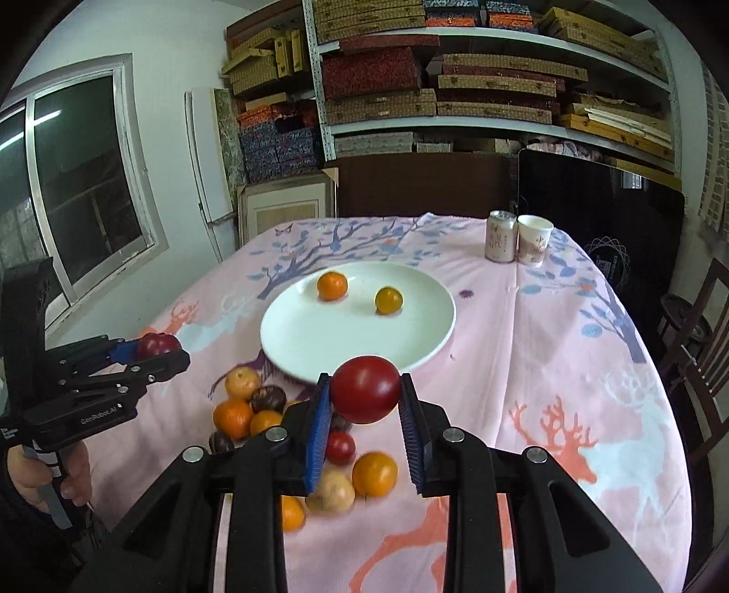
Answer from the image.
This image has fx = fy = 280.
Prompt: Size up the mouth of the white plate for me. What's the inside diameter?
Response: ~244 millimeters

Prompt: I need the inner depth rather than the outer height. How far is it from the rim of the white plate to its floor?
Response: ~29 millimeters

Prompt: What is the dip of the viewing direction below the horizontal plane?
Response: ~33°

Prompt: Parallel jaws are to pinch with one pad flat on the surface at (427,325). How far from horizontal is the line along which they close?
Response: ~64°

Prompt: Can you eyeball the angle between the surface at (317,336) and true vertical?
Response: ~89°

